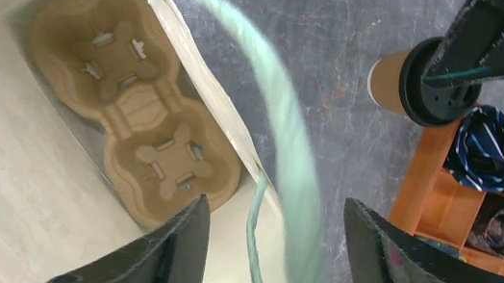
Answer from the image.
Tell me the sideways offset of the brown pulp cup tray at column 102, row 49 relative to the end effector. Use a full sentence. Seen from the wrist camera, the brown pulp cup tray is offset from the fingertips by 15.9 centimetres to the left.
how far do I still have to push forward to be even with the brown pulp cup tray
Use a full sentence. Looking down the gripper's axis, the fingertips are behind the brown pulp cup tray by 21.8 centimetres.
